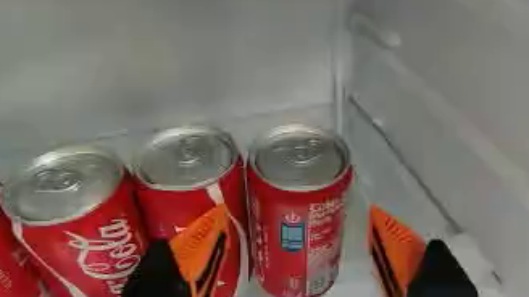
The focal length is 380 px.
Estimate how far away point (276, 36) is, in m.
0.396
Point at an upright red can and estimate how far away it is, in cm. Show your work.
Pixel: (300, 213)
Endpoints: (249, 213), (344, 213)
Size in the image = 344 - 249 = 95 px
Actual size ≈ 5.1 cm
Depth = focal length × actual size / size in the image = 380 × 5.1 / 95 = 20.4 cm
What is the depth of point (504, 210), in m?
0.248
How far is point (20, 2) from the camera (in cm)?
31.0
